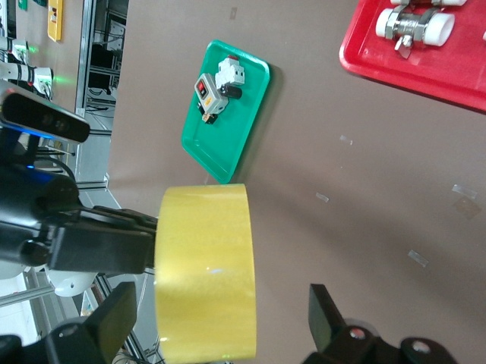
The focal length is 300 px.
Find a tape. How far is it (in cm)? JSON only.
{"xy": [204, 273], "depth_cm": 14.7}
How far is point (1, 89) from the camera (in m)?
0.20
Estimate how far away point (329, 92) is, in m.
0.59
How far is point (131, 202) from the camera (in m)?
1.31
